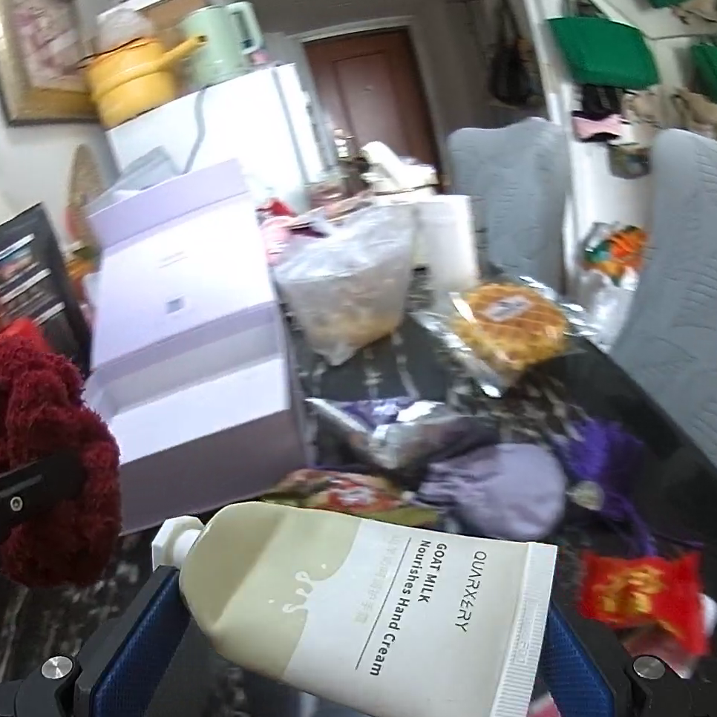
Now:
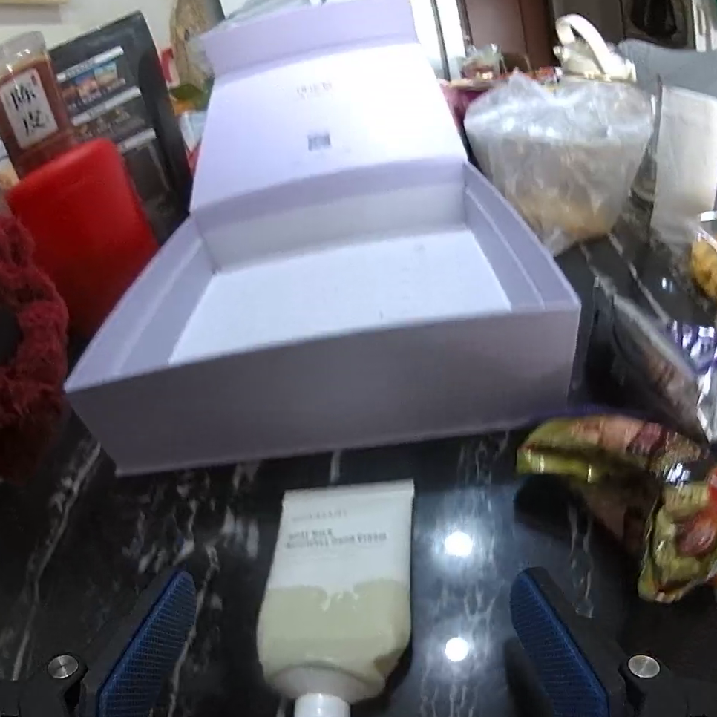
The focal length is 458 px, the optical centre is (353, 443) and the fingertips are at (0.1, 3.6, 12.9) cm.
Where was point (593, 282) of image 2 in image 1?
[362, 378]
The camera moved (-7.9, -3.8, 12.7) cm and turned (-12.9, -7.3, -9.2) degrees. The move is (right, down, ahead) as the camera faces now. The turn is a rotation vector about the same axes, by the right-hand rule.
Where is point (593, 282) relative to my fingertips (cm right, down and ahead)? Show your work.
Match in image 1: (362, 378)
Lens distortion: too large to triangulate
Estimated depth ~ 25.6 cm
Right of the camera ~ 15.7 cm
Down from the camera ~ -10.5 cm
From the fingertips = (right, down, depth) - fingertips = (15.7, -10.5, 25.6) - (0.1, 3.6, 12.9) = (15.6, -14.1, 12.7) cm
Between the fingers? no
